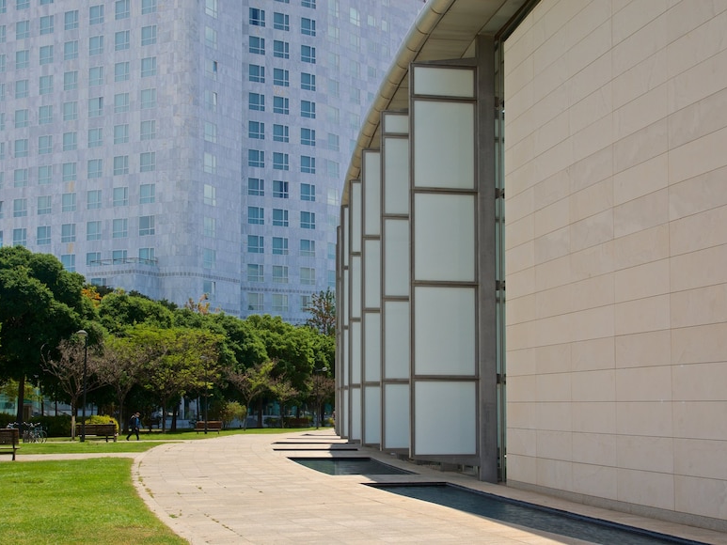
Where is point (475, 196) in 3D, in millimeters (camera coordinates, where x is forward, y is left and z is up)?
(22926, -2673, 1808)

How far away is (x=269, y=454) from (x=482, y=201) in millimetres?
12733

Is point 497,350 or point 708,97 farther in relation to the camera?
point 497,350

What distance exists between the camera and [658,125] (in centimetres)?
1473

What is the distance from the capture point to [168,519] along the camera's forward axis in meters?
13.2

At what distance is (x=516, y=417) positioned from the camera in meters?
20.3

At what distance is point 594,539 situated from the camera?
39.9ft

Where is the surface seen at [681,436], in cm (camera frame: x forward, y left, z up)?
(1383, -458, -236)

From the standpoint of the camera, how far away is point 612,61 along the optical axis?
16366 millimetres

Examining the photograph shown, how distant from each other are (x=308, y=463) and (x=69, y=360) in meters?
30.7

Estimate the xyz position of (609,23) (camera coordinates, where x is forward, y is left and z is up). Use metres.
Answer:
(16.55, -4.25, 4.30)

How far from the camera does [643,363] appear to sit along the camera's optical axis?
14975 mm

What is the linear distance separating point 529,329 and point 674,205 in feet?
19.9

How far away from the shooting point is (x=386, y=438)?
2700cm

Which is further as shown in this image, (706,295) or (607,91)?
(607,91)

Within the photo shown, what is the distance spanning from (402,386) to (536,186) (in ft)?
31.7

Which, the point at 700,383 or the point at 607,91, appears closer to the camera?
the point at 700,383

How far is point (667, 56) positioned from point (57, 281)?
4958cm

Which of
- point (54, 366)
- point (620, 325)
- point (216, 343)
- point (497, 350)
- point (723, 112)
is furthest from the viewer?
point (216, 343)

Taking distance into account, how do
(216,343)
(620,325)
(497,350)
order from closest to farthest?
(620,325) < (497,350) < (216,343)

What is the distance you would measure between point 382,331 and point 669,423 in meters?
13.7

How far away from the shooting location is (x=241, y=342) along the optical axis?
76.0m

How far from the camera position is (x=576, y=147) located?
17.6m
